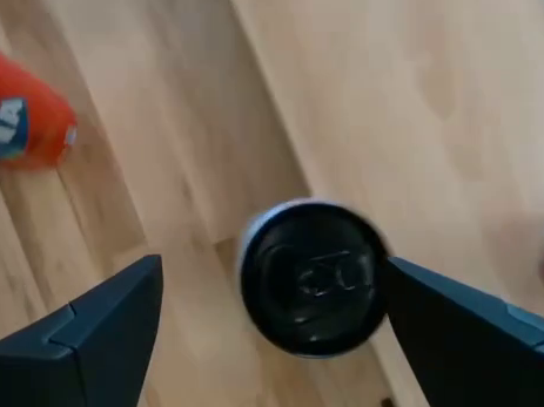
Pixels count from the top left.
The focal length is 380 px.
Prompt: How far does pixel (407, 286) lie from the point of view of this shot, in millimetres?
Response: 92 mm.

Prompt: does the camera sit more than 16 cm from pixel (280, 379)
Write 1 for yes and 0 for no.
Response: 1

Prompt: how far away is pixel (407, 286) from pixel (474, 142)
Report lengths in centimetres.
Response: 20.6 cm.

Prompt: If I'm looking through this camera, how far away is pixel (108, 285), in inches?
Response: 3.1 in.

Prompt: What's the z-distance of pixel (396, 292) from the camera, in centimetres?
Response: 9.8 cm.

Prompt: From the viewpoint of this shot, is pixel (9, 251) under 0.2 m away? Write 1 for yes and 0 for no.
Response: 0

